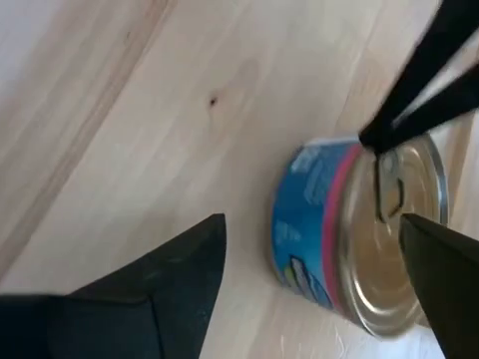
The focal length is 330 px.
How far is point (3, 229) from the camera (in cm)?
8.9
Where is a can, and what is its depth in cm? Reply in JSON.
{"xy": [336, 253], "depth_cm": 11.1}
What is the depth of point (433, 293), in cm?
9.2
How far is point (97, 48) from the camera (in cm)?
10.3
